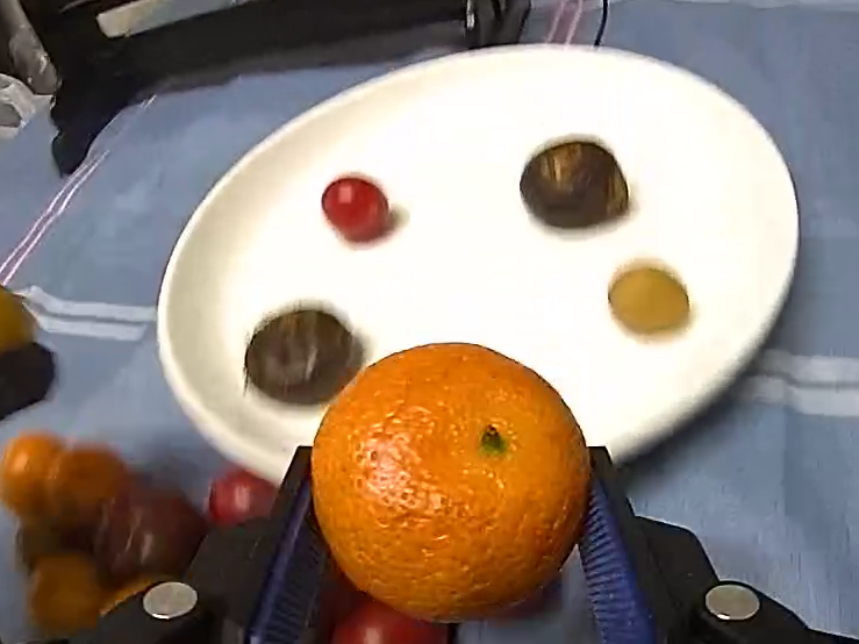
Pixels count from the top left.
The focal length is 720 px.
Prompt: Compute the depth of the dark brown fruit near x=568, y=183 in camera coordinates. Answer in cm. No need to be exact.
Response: 28 cm.

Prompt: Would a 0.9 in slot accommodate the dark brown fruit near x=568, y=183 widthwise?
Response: No.

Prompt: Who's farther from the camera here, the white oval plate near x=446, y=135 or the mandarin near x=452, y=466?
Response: The white oval plate.

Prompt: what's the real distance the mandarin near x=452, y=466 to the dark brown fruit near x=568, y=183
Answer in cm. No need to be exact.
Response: 20 cm.

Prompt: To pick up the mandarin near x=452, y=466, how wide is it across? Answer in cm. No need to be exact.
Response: 4 cm.

